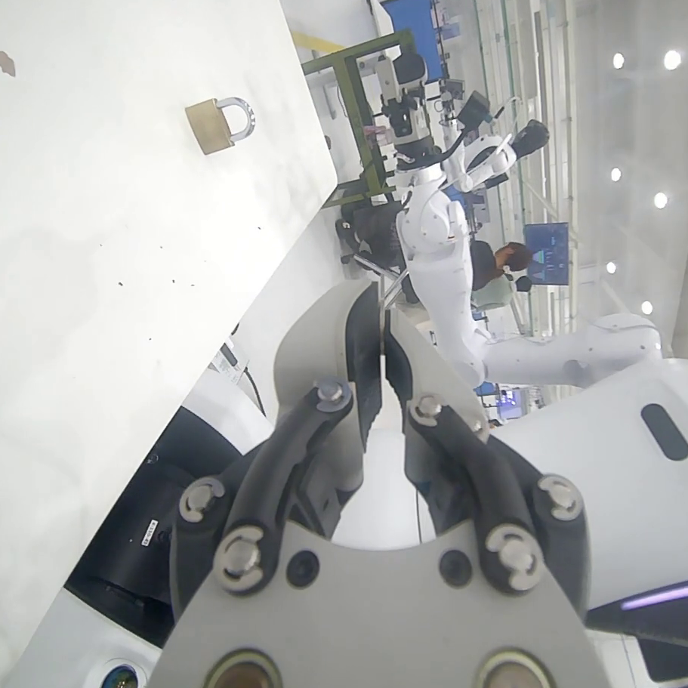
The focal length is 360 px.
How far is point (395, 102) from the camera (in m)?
0.46
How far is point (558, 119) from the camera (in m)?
4.64
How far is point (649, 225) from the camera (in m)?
4.45
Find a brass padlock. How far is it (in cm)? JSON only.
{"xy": [208, 123], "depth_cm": 34.1}
